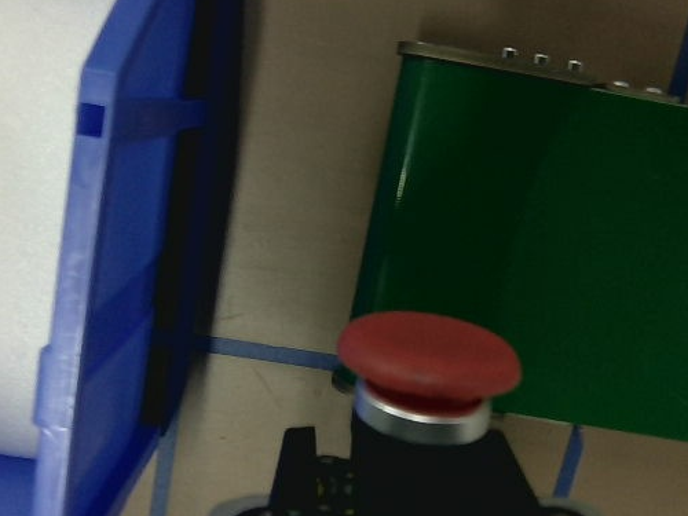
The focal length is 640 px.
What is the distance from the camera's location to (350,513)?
0.12 m

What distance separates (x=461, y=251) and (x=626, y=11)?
15.9cm

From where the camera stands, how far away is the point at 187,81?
332mm

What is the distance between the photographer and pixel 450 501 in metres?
0.12

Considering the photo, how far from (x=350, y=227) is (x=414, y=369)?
0.732ft

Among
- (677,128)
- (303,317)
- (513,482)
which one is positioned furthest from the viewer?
(303,317)

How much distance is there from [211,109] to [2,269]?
133 millimetres

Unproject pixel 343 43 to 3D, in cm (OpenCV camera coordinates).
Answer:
(0.0, -11.1, 32.7)

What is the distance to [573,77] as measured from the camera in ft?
0.86

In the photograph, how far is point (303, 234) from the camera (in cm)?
35.3

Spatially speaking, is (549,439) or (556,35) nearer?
(556,35)

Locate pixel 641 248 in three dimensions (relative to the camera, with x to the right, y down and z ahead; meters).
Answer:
(0.132, -0.004, 0.282)

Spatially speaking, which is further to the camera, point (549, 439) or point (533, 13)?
point (549, 439)

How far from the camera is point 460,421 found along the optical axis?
0.13m

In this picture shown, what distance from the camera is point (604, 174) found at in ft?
0.90

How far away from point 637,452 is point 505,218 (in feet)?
0.66

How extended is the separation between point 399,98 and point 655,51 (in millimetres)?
155

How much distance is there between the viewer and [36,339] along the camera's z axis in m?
0.34

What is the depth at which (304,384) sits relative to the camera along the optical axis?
0.38 metres

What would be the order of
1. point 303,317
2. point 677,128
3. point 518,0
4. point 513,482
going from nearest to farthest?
point 513,482
point 677,128
point 518,0
point 303,317

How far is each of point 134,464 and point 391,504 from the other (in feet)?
0.85

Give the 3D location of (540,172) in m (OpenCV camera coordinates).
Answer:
(0.085, -0.037, 0.273)

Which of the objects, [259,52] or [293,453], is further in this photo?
[259,52]
